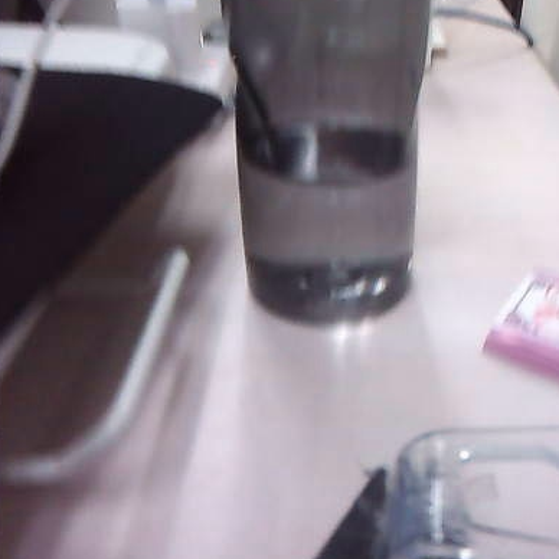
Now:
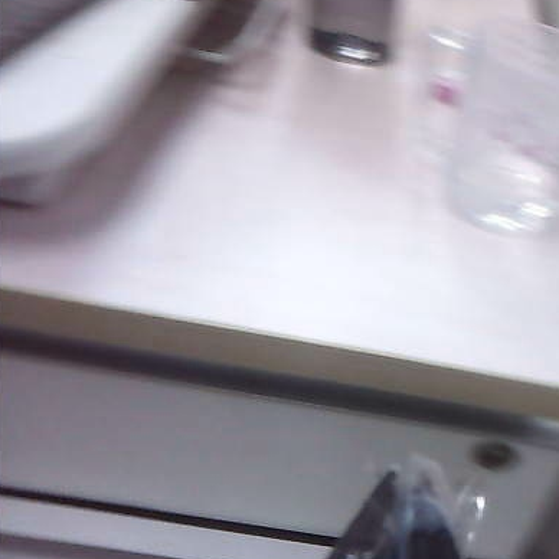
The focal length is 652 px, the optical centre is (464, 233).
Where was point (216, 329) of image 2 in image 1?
out of view
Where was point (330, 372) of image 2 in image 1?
out of view
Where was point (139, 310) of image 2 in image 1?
out of view
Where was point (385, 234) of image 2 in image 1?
out of view
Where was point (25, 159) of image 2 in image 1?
out of view
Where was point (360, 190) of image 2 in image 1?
out of view
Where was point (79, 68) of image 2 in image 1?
out of view
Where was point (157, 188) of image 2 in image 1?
out of view
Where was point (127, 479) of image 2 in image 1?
out of view
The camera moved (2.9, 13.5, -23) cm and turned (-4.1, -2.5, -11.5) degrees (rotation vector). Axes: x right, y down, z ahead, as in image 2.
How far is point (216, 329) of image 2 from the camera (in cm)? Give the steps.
Match in image 1: out of view, so can't triangulate
Depth by eye ~ 28.8 cm
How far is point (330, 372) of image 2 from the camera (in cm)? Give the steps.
Match in image 1: out of view, so can't triangulate
Depth by eye ~ 30.7 cm
